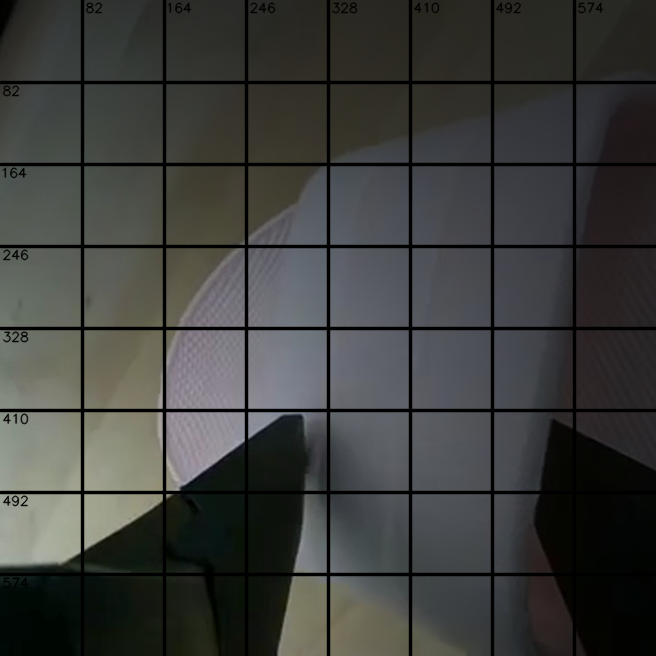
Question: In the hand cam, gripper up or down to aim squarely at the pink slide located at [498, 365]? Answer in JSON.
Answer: {"answer": "up"}

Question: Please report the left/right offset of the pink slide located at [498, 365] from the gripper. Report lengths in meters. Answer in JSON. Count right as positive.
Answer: {"right_m": 0.012}

